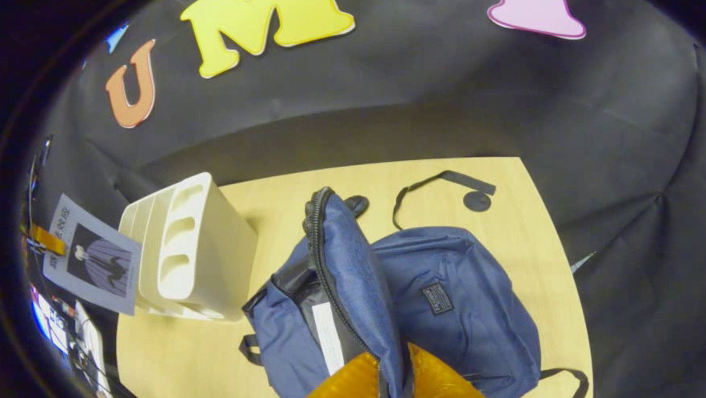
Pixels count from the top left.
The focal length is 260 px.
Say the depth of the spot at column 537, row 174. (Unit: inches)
21.1 in

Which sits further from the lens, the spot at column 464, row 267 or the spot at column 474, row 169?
The spot at column 474, row 169

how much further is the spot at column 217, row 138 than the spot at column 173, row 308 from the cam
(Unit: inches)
5.6 in

